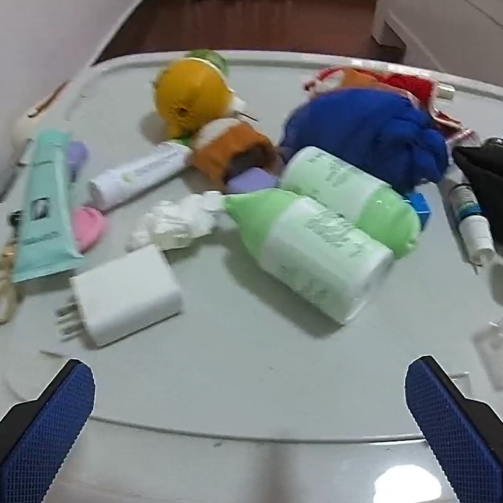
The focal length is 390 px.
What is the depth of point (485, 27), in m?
0.607
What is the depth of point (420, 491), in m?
0.153
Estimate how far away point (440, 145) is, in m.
0.238
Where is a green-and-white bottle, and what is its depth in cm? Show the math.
Location: (299, 241)
Opposite edges: (277, 278), (326, 207)
Apparent size = √((326 - 277)² + (278 - 207)²) = 86 px
Physical size ≈ 4.5 cm
Distance from the camera = focal length × physical size / apparent size = 390 × 4.5 / 86 = 20.4 cm
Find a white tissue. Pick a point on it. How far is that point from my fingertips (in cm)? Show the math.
Where the fingertips would meet: at (251, 361), depth ≈ 13.1 cm
White tissue: at (170, 224), depth ≈ 21.7 cm
Forward = object depth - fingertip depth = 21.7 - 13.1 = 8.6 cm
Right of the fingertips ≈ -4.6 cm
Down from the fingertips ≈ -5.4 cm
Distance = √(forward² + right² + down²) = √(8.6² + (-4.6)² + (-5.4)²) = 11.1 cm
